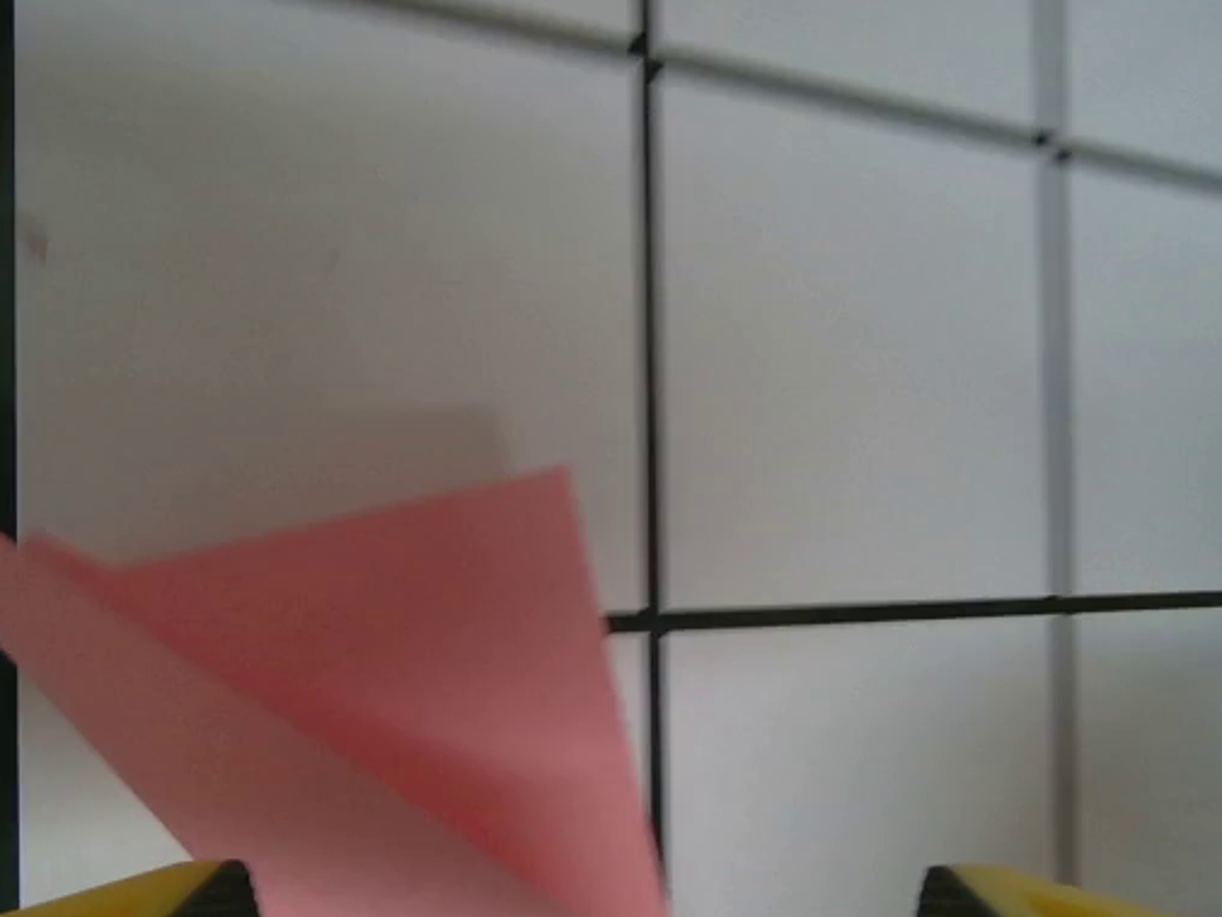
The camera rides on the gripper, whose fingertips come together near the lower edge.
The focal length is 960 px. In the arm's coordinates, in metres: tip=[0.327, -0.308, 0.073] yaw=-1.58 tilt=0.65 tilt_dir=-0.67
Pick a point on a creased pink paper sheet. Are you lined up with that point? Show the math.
Creased pink paper sheet: at (361, 707)
Spot straight below the gripper: (414, 788)
Gap right in the picture ≈ -0.008 m
Gap up in the picture ≈ 0.013 m
Picture right, in the arm's axes = (cos(yaw), sin(yaw)) = (cos(-1.58), sin(-1.58)) = (-0.009, -1.000)
Picture up, in the arm's axes = (-sin(yaw), cos(yaw)) = (1.000, -0.009)
Move = gap right × picture right + gap up × picture up = -0.008 × (-0.009, -1.000) + 0.013 × (1.000, -0.009) = (0.013, 0.008) m
Goal = tip + move = (0.327, -0.308) + (0.013, 0.008) = (0.340, -0.300) m
Distance to move = √(0.013² + 0.008²) = 0.015 m
Lined up (within 0.02 m)? 0.015 < 0.02, so yes
